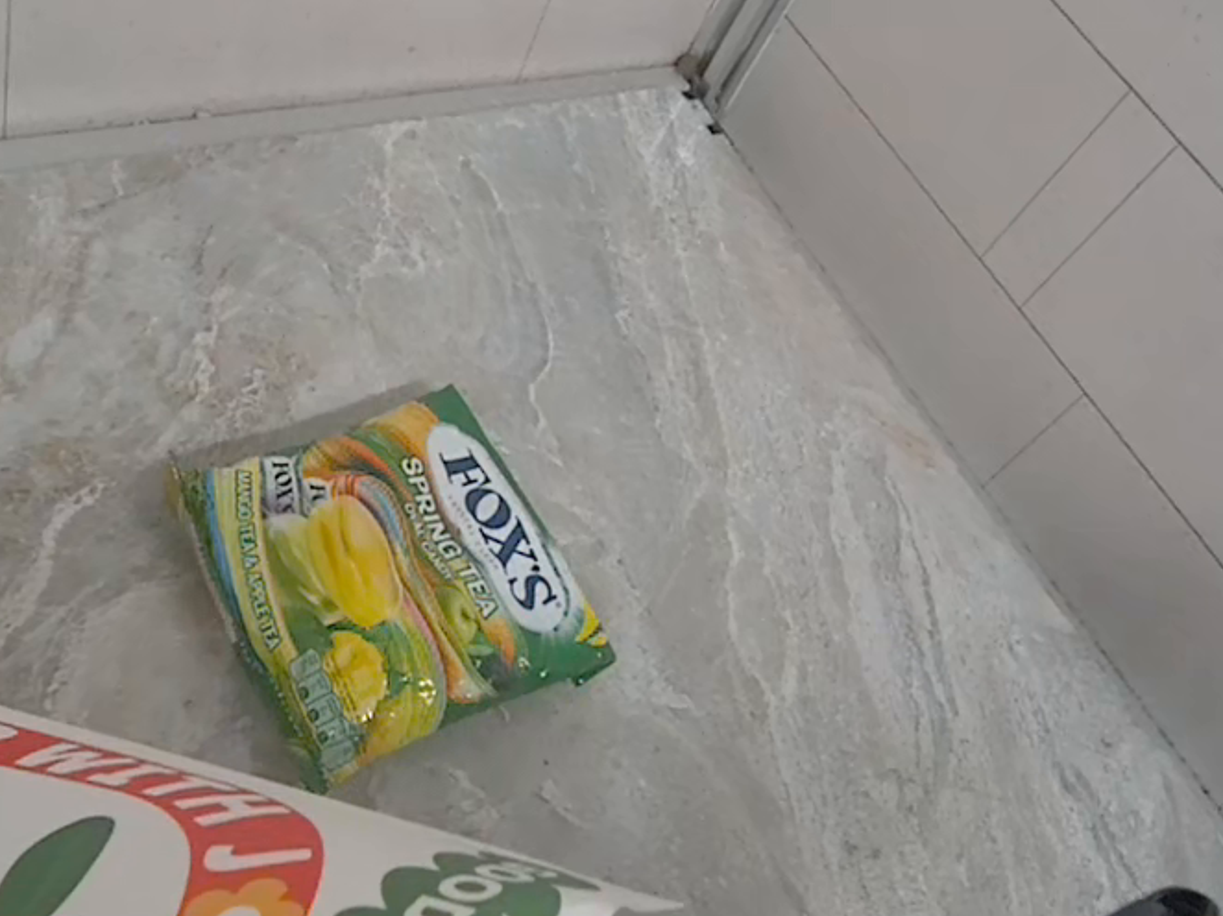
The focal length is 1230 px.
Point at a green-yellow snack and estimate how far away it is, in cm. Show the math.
Position in the image: (392, 584)
Opposite edges: (335, 435), (455, 718)
Span in the image = sqrt((455 - 335)**2 + (718 - 435)**2) = 307 px
True span ~ 11.6 cm
Depth = focal length * true span / span in the image = 1230 * 11.6 / 307 = 46.5 cm
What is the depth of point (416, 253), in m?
0.621
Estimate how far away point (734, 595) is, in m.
0.583
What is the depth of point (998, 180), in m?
0.721
